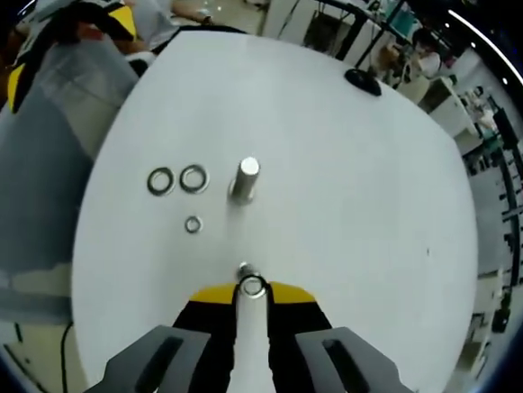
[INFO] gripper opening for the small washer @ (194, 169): 3.4 cm.
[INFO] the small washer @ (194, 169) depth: 21.9 cm.
